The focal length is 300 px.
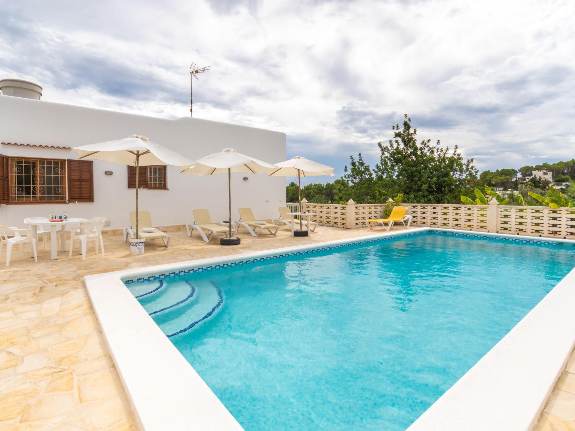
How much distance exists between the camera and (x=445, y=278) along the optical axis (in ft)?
21.1

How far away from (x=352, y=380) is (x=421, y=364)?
83 centimetres

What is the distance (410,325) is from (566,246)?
30.3 feet

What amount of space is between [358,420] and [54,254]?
23.5ft

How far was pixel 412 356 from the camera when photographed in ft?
11.0

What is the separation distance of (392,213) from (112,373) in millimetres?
12391

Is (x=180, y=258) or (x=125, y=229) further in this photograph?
(x=125, y=229)

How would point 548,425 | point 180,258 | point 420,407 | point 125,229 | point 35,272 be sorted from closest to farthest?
1. point 548,425
2. point 420,407
3. point 35,272
4. point 180,258
5. point 125,229

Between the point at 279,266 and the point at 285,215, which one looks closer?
the point at 279,266

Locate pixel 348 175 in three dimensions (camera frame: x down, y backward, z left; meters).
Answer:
(-2.90, -21.92, -4.45)

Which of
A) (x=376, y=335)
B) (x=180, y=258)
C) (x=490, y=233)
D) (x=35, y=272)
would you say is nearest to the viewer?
(x=376, y=335)

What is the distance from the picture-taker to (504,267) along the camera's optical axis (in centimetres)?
730

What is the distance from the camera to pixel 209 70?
13844 mm

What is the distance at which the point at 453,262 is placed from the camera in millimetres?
7785

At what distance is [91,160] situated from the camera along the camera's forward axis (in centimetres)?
979

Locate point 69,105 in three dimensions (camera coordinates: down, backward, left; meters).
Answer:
(-3.44, -9.41, 6.79)

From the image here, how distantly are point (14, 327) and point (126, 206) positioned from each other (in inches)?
306

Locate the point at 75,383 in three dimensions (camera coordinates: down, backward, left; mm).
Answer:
(1325, -2377, 1665)

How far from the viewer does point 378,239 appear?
10594mm

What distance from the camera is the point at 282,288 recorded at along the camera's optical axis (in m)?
5.69

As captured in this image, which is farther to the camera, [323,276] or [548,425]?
[323,276]

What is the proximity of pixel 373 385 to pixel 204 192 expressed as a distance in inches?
417

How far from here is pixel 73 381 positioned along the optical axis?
7.92 feet
